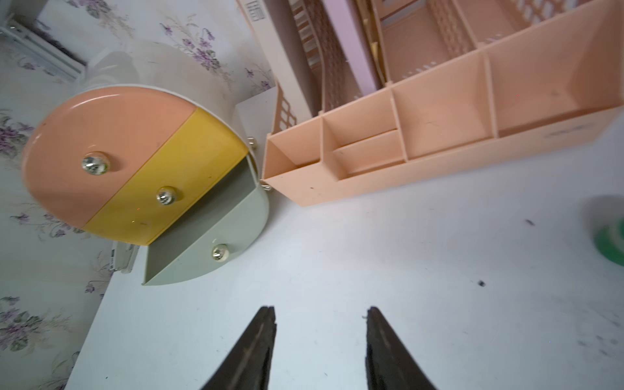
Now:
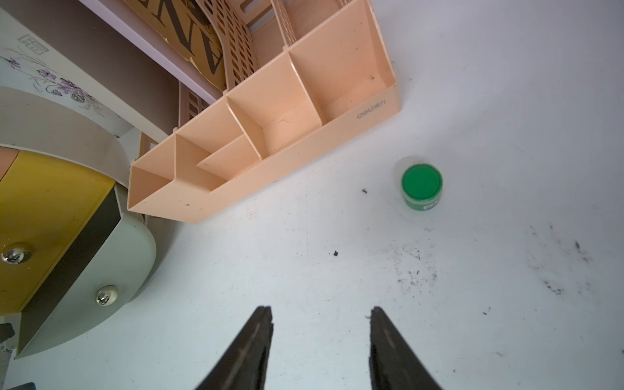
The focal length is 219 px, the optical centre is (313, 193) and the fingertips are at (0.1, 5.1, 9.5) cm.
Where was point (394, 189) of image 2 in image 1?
[580, 230]
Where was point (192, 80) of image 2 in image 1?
[367, 66]
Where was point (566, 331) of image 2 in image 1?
out of view
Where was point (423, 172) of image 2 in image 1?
out of view
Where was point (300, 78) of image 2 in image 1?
[491, 82]
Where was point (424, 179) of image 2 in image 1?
out of view
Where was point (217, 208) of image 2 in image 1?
[331, 198]
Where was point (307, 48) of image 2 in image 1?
[506, 48]
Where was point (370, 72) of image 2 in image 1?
[555, 87]
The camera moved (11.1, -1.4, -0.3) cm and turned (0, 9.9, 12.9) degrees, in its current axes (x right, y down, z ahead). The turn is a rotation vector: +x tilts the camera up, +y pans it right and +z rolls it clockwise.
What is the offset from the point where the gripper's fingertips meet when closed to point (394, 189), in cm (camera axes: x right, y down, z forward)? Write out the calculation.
Same point in image 1: (580, 230)
Lens distortion: small
Without the rotation = (580, 230) rotated by (0, -9.9, -12.9) degrees = (503, 177)
Shift in x = 503 − 394 = 109 px
Pixels from centre = 503 − 313 = 190 px
Depth = (focal length × move right − pixels from centre × move ahead) ÷ shift = (219 × 11.1 − 190 × (-0.3)) ÷ 109 = (2430.9 − (-57)) ÷ 109 = 2487.9 ÷ 109 = 22.8 cm
Right of the camera = (x − centre x) × depth ÷ focal length = (394 − 313) × 22.8 ÷ 219 = 8.4 cm
Down from the camera = (y − centre y) × depth ÷ focal length = (189 − 193) × 22.8 ÷ 219 = -0.4 cm
From the fingertips = (right, down, depth) − fingertips = (8.4, -0.4, 22.8) − (0.1, 5.1, 9.5) = (8.3, -5.5, 13.3) cm
Between the fingers? no
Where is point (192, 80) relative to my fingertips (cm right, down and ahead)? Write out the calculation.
Same point in image 1: (367, 66)
Lens distortion: small
Without the rotation = (367, 66) rotated by (0, -9.9, -12.9) degrees = (300, 64)
Shift in x = 300 − 192 = 108 px
Pixels from centre = 300 − 313 = -13 px
Depth = (focal length × move right − pixels from centre × move ahead) ÷ shift = (219 × 11.1 − (-13) × (-0.3)) ÷ 108 = (2430.9 − 3.9) ÷ 108 = 2427 ÷ 108 = 22.5 cm
Right of the camera ≈ -12.5 cm
Down from the camera ≈ -10.8 cm
From the fingertips = (right, down, depth) − fingertips = (-12.5, -10.8, 22.5) − (0.1, 5.1, 9.5) = (-12.6, -15.9, 13.0) cm
Between the fingers? no
